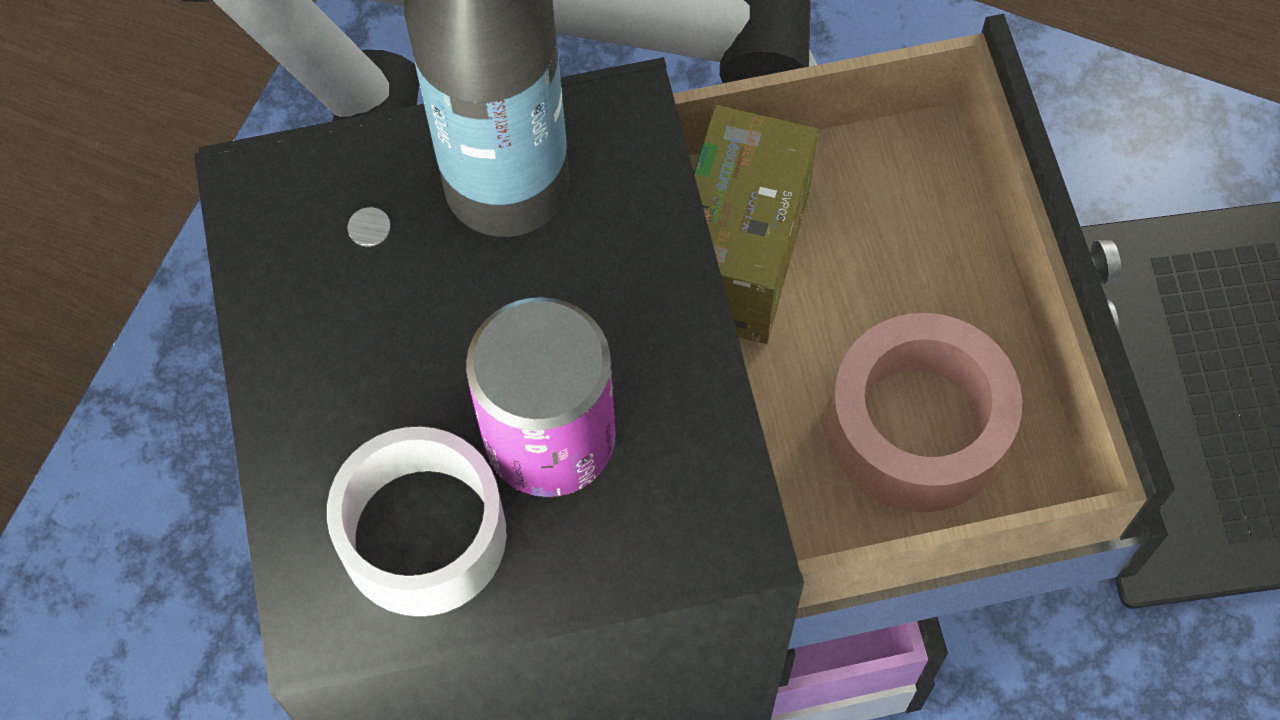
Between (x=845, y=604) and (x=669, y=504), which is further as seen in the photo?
(x=845, y=604)

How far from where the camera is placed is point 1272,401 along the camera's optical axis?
154.5 cm

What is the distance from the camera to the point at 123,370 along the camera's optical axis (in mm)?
1583

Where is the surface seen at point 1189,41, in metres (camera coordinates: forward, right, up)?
(2.590, 0.777, 0.451)

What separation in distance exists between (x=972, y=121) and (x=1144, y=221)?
1.545ft

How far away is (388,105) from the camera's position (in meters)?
1.44

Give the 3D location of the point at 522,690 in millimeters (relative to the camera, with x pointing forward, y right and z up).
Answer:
(1078, -69, -195)

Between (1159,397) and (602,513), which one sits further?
(1159,397)

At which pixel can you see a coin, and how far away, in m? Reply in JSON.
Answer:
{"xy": [369, 226], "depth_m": 1.089}

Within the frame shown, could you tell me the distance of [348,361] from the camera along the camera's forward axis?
1056 millimetres

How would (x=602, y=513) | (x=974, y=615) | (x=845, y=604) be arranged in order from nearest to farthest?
(x=602, y=513), (x=845, y=604), (x=974, y=615)

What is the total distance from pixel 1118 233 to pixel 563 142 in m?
0.73

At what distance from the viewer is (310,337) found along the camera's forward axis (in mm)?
1062

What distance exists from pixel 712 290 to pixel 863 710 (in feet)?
1.57

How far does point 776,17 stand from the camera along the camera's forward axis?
1.33 metres

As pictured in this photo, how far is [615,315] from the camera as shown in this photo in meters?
1.07

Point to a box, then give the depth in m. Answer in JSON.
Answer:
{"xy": [754, 207], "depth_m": 1.106}

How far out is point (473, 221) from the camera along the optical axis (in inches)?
42.47

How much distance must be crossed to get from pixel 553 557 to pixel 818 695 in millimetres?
388
